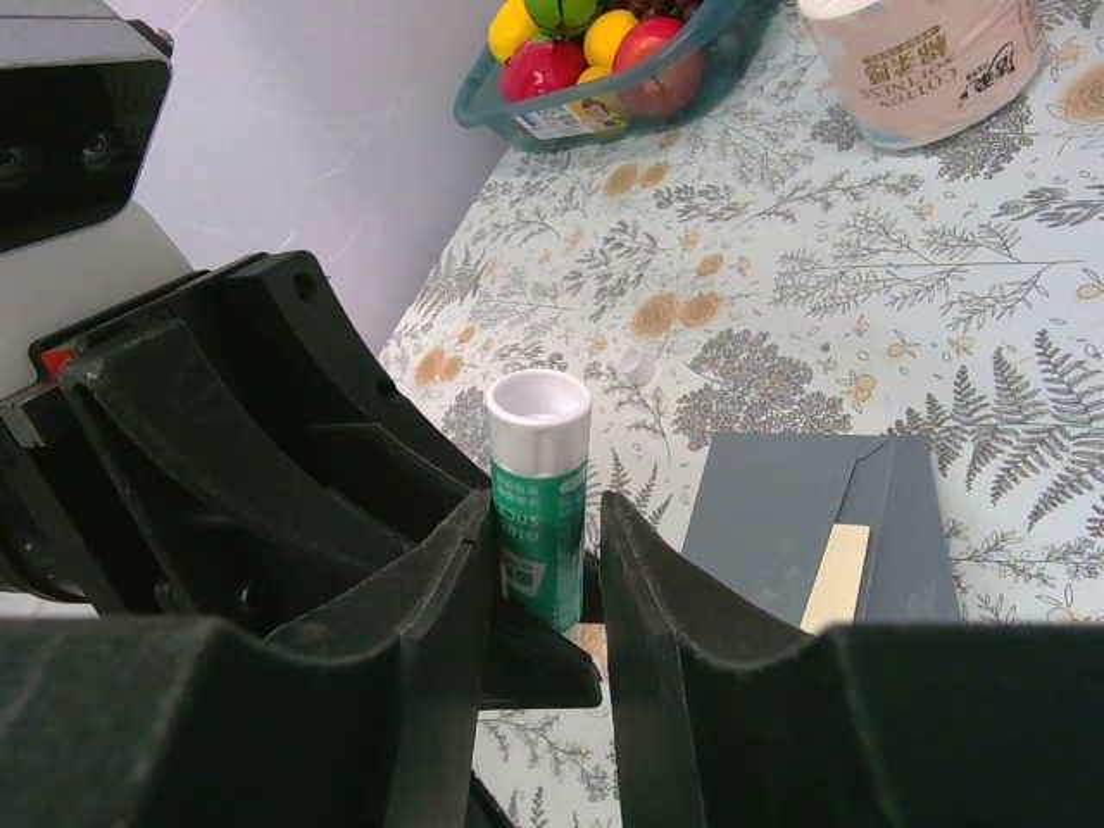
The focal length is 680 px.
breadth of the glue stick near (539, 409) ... 1.8 centimetres.
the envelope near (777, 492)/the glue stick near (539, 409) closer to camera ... The glue stick.
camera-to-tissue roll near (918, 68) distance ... 37.3 centimetres.
